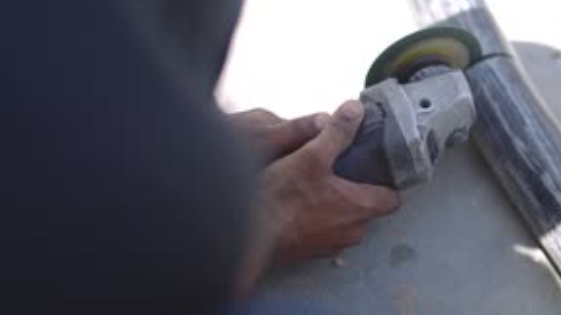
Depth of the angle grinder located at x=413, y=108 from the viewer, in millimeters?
Somewhere near 1537 mm.
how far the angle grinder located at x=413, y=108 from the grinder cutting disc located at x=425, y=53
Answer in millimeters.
I'd say 103 mm.
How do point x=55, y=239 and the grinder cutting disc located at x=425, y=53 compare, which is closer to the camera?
Point x=55, y=239, by the look of it.
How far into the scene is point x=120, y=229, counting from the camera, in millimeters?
954 mm, roughly.
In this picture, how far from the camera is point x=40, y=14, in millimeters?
The depth is 934 mm.
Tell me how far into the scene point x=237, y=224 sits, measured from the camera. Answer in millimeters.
Depth: 991 mm.
